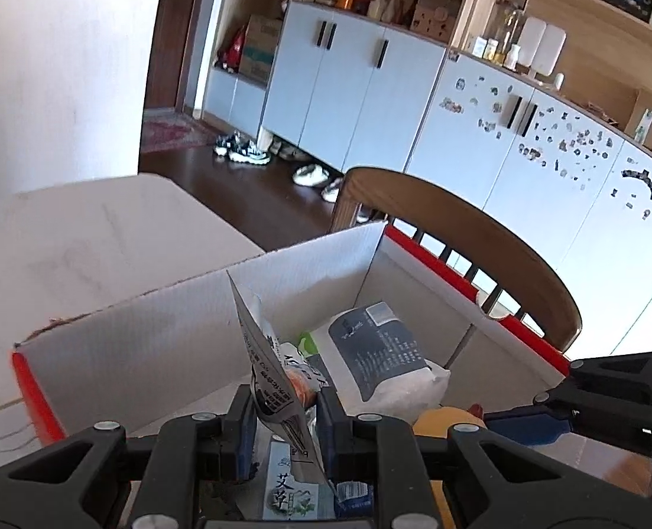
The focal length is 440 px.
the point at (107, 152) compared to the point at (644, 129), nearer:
point at (107, 152)
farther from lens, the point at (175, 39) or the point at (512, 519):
point at (175, 39)
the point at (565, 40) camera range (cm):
160.2
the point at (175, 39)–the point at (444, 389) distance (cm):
306.3
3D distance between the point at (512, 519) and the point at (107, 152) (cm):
131.3
